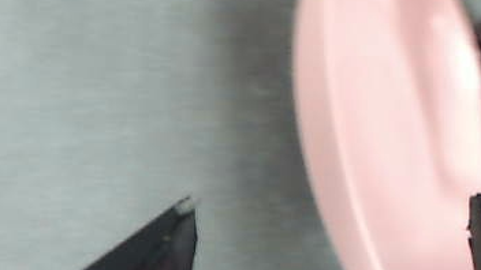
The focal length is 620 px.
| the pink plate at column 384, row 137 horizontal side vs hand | right |
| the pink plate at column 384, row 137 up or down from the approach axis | down |
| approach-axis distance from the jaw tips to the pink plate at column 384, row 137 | 0.167 meters |
